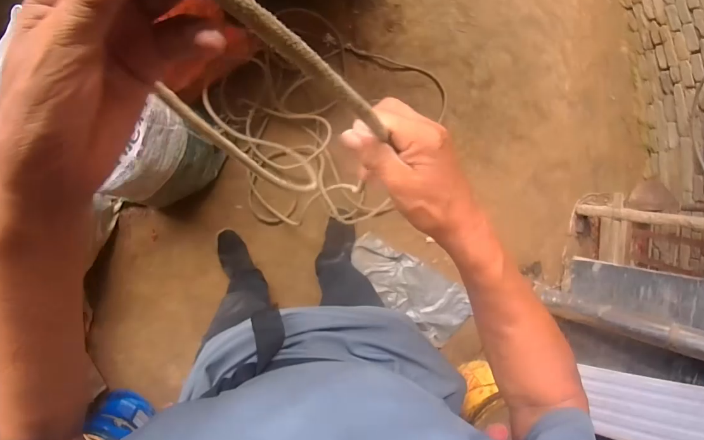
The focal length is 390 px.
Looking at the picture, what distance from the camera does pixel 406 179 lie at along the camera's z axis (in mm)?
310

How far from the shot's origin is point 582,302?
134.1 centimetres

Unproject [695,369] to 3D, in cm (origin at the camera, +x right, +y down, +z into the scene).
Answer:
(130.0, 54.0, 95.4)

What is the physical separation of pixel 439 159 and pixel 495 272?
0.11 meters

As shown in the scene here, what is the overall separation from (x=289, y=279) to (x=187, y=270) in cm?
36.6

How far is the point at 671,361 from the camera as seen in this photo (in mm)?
1070

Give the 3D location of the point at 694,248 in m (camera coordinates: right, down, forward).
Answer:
(1.622, 0.109, 1.312)

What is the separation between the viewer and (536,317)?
324 mm

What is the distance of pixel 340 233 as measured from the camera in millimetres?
1372

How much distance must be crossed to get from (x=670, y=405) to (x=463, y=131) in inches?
53.34

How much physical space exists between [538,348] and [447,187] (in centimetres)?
17.2

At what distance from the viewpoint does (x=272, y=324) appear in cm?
37.7

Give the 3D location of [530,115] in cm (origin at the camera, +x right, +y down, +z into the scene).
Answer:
(72.4, -43.1, 143.2)

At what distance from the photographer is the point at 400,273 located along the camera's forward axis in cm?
146.9

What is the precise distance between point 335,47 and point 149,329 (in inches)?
46.92

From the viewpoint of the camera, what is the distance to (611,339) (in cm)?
127.8

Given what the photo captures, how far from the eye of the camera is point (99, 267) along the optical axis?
117.7cm
